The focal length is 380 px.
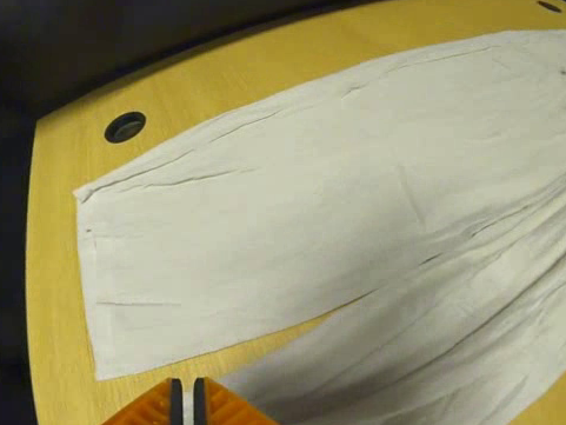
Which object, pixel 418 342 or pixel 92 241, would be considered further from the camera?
pixel 92 241

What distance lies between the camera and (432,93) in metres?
0.37

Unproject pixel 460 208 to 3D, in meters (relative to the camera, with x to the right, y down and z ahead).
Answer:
(0.139, -0.005, 0.268)

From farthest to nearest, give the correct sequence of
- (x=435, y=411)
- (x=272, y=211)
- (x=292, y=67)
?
(x=292, y=67)
(x=272, y=211)
(x=435, y=411)

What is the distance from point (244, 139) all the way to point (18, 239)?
435mm

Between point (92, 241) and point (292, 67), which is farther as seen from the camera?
point (292, 67)

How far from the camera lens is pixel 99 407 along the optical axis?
0.22 meters

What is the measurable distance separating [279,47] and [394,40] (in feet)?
0.53

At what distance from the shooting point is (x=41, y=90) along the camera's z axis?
41.8 centimetres

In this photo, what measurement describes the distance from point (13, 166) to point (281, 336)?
0.50 m

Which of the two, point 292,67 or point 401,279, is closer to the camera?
point 401,279

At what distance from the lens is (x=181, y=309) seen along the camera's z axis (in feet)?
0.84

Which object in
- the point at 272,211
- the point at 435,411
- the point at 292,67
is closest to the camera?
the point at 435,411

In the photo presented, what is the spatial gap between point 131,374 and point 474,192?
30.6 centimetres

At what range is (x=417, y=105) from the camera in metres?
0.36

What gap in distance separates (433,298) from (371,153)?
0.506ft

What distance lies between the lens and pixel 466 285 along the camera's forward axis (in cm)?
22.8

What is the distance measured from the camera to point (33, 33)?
34.0cm

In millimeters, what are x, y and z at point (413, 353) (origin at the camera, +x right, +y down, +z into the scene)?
(86, 95, 209)

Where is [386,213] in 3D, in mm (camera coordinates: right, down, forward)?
(79, 0, 278)

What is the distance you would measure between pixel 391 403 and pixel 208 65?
483 millimetres

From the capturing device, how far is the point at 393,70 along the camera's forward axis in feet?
1.31

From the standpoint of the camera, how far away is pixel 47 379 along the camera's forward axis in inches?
9.34
